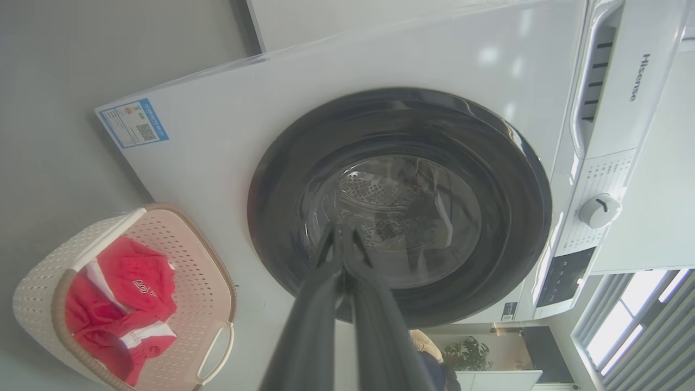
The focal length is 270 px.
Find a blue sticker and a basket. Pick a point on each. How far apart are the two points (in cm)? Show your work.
Blue sticker: pixel (131, 121), depth: about 43.1 cm
Basket: pixel (155, 226), depth: about 45.8 cm
Gap in the image plane: about 17.8 cm
Depth gap = 45.8 - 43.1 = 2.7 cm
Total distance = sqrt(gap in the image plane^2 + depth gap^2) = sqrt(17.8^2 + 2.7^2) = 18.0 cm
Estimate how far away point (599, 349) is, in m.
3.267
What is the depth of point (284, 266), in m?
0.520
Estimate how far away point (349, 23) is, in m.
0.877
